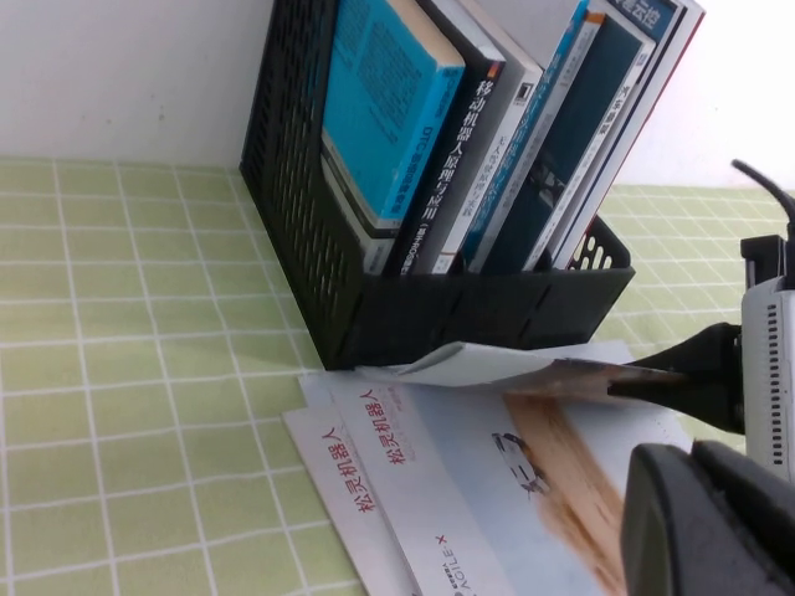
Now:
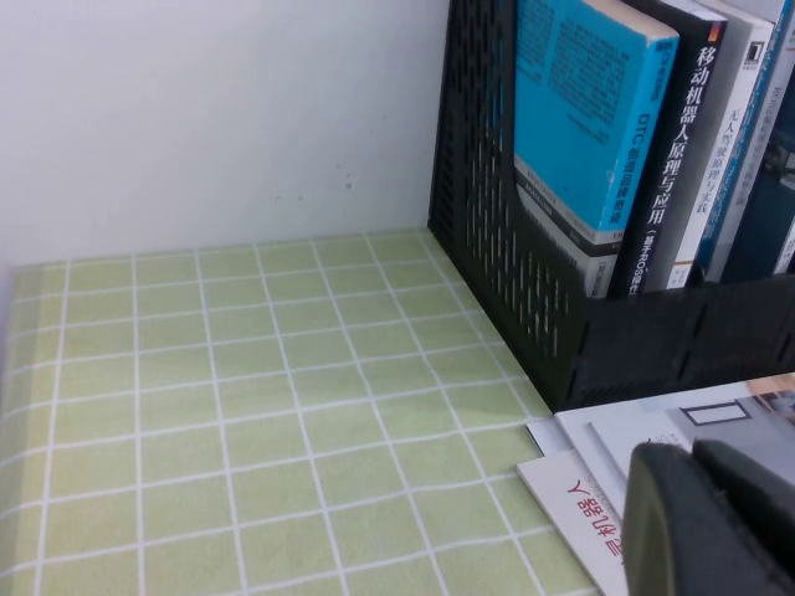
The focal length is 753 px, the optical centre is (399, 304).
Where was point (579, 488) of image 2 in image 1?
[332, 435]
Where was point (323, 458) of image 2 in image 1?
[99, 390]
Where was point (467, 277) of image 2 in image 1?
[269, 227]
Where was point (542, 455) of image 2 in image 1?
[306, 405]
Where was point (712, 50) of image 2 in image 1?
[490, 84]
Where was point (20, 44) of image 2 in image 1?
out of view
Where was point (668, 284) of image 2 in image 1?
[434, 270]
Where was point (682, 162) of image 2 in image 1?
[455, 172]
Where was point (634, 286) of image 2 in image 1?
[405, 267]
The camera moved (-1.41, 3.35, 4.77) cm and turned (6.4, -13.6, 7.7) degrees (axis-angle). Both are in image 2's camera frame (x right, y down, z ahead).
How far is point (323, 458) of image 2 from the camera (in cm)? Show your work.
In image 1: (99, 390)
Lens distortion: small
With the camera's turn undone = (99, 390) rotated by (-6.4, 13.6, -7.7) degrees = (306, 495)
Parallax in y = 495 - 458 = 37 px
Pixels from centre = 495 - 304 = 191 px
Depth = (focal length * move down - pixels from centre * move ahead) / parallax = (753 * 3.35 - 191 * 4.77) / 37 = (2522.55 - 911.07) / 37 = 1611.48 / 37 = 43.6 cm
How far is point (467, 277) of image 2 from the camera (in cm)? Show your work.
In image 1: (269, 227)
Lens distortion: small
With the camera's turn undone = (269, 227) rotated by (-6.4, 13.6, -7.7) degrees = (446, 318)
Parallax in y = 318 - 277 = 41 px
Pixels from centre = 318 - 304 = 14 px
Depth = (focal length * move down - pixels from centre * move ahead) / parallax = (753 * 3.35 - 14 * 4.77) / 41 = (2522.55 - 66.78) / 41 = 2455.77 / 41 = 59.9 cm
